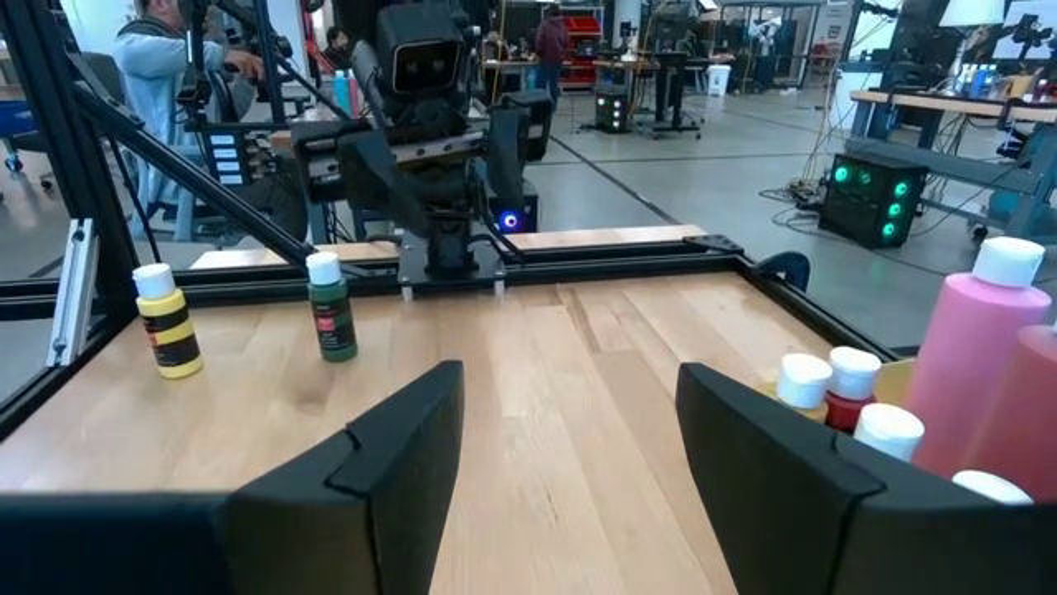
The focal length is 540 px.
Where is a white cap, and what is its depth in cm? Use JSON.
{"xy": [1011, 257], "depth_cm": 30.5}
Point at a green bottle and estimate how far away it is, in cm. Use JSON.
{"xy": [327, 290], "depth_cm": 47.3}
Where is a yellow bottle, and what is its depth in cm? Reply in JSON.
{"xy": [159, 303], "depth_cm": 44.7}
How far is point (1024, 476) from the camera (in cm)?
27.4
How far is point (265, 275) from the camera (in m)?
0.65
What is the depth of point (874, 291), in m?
2.60
